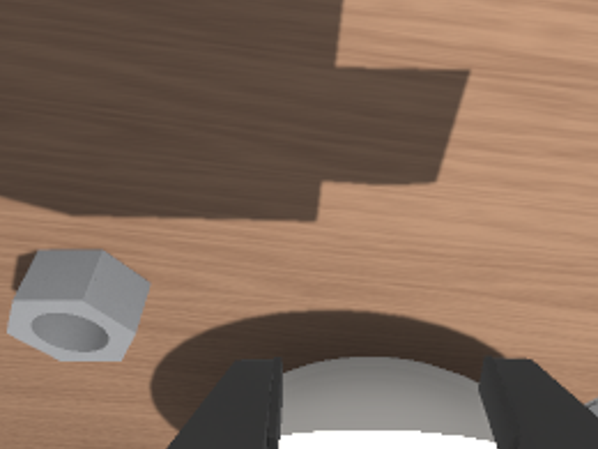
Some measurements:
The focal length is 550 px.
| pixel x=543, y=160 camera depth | 12cm |
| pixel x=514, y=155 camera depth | 12cm |
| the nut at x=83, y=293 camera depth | 15cm |
